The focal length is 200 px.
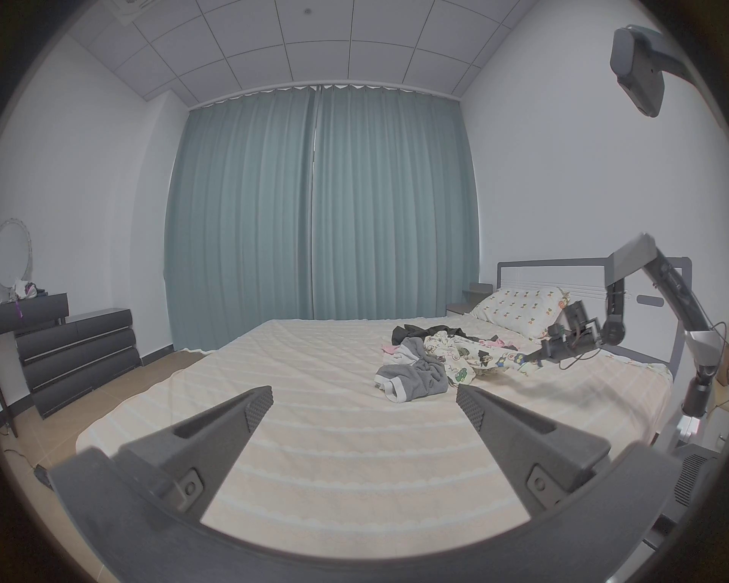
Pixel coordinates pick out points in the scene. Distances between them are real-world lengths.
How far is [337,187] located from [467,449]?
6.261 feet

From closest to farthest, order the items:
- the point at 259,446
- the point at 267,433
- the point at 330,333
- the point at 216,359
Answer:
the point at 259,446 → the point at 267,433 → the point at 216,359 → the point at 330,333

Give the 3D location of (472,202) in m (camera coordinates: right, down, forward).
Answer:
(1.142, -0.932, 1.781)

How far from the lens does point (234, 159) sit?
4.967 ft

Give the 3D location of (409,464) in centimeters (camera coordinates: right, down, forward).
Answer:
(8.9, 33.1, 29.4)

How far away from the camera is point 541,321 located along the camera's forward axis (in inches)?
33.86

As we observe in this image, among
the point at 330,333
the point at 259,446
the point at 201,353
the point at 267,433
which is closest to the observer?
the point at 259,446

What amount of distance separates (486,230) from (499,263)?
394 mm

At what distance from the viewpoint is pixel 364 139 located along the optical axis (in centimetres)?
163.1

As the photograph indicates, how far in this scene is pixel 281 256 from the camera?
165.5 centimetres

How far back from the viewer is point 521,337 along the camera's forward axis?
88.6 centimetres

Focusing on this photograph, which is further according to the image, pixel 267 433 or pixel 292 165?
pixel 292 165

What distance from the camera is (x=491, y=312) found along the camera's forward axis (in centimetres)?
123.3

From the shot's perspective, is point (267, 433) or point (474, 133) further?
point (474, 133)

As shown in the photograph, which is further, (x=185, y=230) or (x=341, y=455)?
(x=185, y=230)

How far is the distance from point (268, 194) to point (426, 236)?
153.3cm

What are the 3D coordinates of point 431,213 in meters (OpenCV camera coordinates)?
(0.656, -0.754, 1.762)

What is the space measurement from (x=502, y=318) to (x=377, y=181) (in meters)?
1.541

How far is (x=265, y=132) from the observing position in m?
1.516

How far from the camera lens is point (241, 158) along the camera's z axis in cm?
152.1

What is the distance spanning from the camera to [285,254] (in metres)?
1.656

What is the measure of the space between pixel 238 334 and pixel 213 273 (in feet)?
2.079

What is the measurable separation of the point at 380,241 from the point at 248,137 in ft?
5.746
